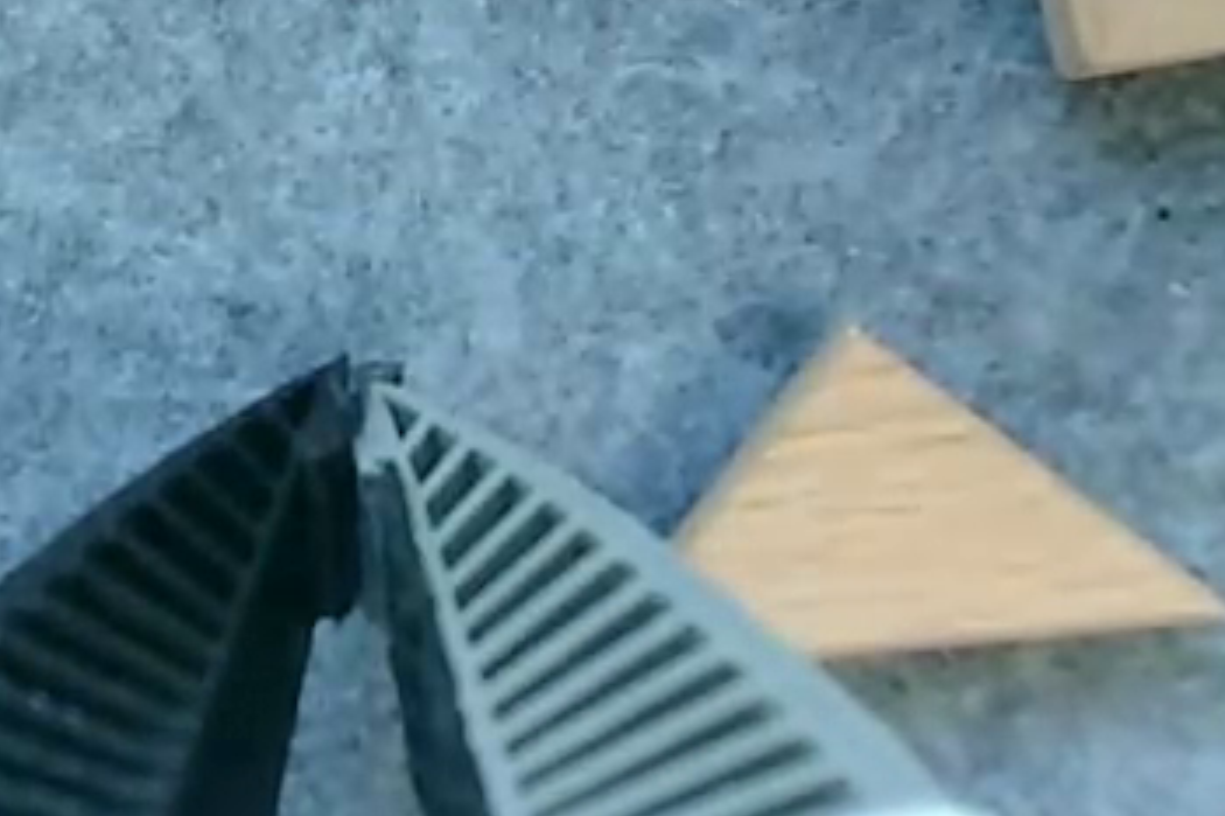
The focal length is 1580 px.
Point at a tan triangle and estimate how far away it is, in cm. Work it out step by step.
Location: (915, 527)
Opposite edges: (893, 653), (1036, 459)
Size in the image = sqrt((1036 - 893)^2 + (653 - 459)^2) = 241 px
True size ≈ 1.7 cm
Depth = focal length * true size / size in the image = 1580 * 1.7 / 241 = 11.1 cm
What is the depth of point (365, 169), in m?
0.129
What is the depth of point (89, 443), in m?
0.131
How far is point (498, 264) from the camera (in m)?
0.127
